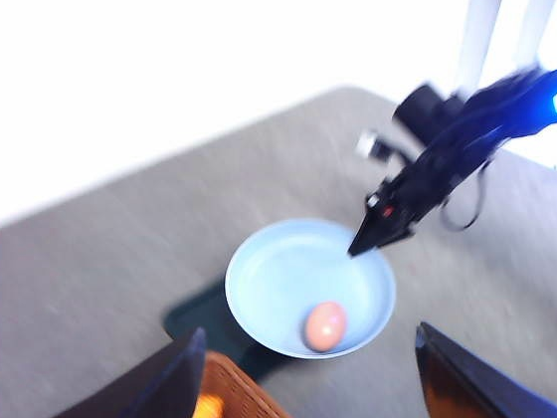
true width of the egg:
49 mm.
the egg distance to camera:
549 mm.
